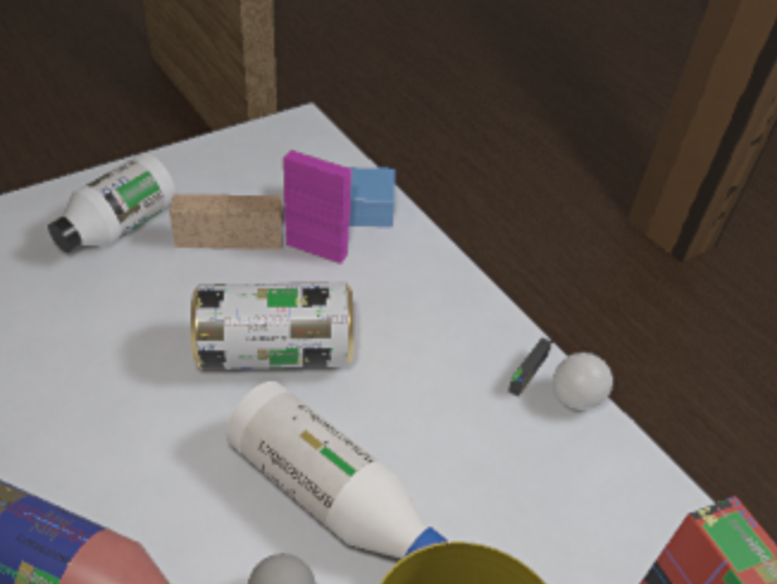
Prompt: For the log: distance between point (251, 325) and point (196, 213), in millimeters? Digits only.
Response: 162

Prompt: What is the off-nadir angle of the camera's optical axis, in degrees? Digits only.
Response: 46

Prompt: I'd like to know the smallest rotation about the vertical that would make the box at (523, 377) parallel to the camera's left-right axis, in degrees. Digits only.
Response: 57

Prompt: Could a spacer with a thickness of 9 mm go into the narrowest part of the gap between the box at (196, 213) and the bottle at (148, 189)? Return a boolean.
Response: true

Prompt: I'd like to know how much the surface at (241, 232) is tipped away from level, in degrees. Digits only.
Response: 90

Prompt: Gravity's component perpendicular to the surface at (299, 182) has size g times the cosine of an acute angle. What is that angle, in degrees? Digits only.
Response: 90

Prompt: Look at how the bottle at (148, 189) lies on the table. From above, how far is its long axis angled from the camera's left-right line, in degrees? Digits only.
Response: 53

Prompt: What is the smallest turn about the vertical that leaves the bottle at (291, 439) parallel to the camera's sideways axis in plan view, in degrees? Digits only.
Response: 40

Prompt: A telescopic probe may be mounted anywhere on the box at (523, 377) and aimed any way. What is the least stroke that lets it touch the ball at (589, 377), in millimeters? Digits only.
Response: 15

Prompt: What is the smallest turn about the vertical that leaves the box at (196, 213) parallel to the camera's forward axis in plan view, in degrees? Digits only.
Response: 83

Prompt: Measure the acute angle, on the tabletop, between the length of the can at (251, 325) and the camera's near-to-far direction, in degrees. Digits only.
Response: 81

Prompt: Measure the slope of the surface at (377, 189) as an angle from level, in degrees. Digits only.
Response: 2

